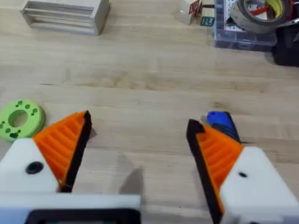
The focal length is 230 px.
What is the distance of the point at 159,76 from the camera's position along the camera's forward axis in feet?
1.635

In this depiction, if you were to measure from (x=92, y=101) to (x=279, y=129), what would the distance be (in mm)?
372

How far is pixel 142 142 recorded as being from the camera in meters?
0.433

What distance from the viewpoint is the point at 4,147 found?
42.2cm

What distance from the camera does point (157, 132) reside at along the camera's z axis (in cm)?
44.2

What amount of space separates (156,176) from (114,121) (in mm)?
133

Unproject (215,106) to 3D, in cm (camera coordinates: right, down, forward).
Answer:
(13.3, -1.1, 46.8)

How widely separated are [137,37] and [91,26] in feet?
0.379

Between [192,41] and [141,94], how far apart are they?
0.187 m

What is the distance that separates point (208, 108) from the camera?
1.529 feet

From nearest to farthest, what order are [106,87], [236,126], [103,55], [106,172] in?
[106,172] → [236,126] → [106,87] → [103,55]

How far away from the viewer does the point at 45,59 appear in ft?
1.692

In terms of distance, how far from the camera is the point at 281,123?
0.456m

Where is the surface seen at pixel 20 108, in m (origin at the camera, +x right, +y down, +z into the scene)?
(-0.255, -0.008, 0.437)

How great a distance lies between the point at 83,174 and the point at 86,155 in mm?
35

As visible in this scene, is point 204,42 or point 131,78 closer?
point 131,78

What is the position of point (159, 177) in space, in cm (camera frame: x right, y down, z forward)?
(1.8, 11.5, 40.6)

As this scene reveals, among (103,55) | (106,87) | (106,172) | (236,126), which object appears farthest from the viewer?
(103,55)

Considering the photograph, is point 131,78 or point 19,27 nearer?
point 131,78

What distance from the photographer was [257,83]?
0.494 m

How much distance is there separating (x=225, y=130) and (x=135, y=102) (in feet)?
0.600

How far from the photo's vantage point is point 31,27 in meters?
0.557
